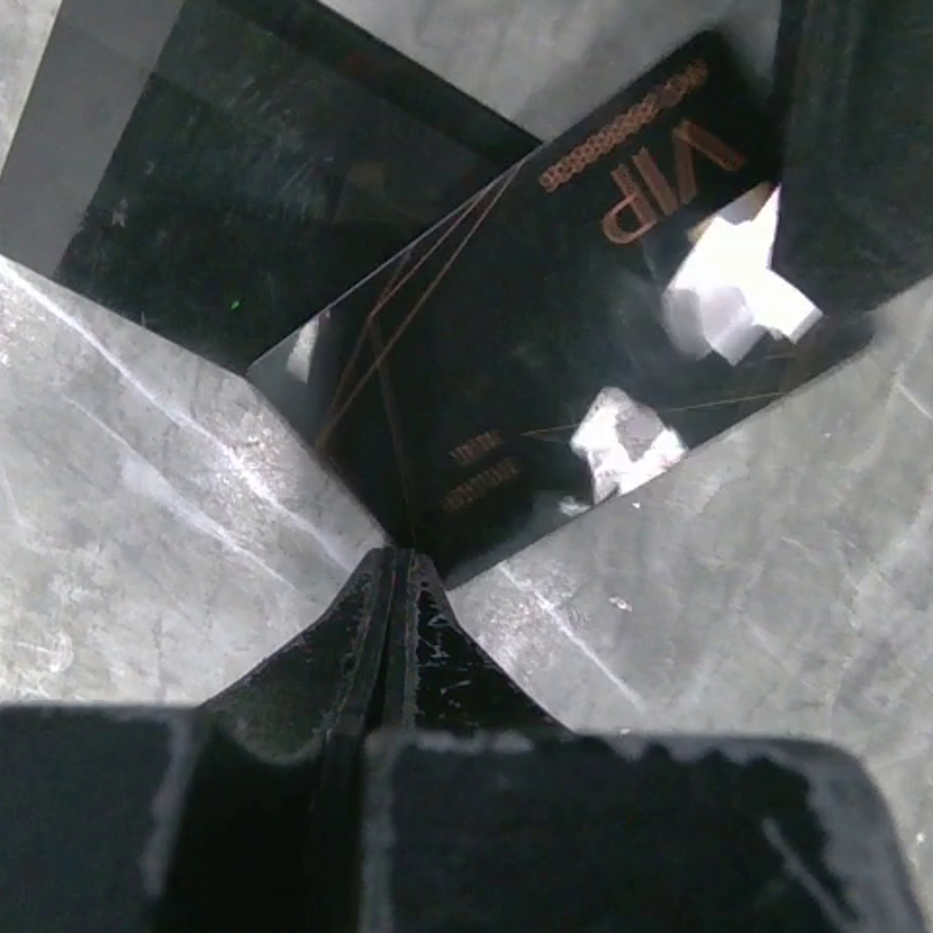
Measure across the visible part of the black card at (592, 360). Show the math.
Real span ≈ 5.3 cm
Edges: (474, 194), (667, 465)
Span in pixels = sqrt((667 - 474)^2 + (465 - 194)^2) = 333 px
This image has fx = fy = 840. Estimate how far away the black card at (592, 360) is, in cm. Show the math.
Distance from the camera = focal length * real span / span in pixels = 840 * 5.3 / 333 = 13.4 cm
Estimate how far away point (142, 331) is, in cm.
13.6
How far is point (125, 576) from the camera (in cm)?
15.3
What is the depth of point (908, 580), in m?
0.16
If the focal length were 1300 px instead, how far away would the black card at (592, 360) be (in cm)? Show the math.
Distance from the camera = focal length * real span / span in pixels = 1300 * 5.3 / 333 = 20.7 cm
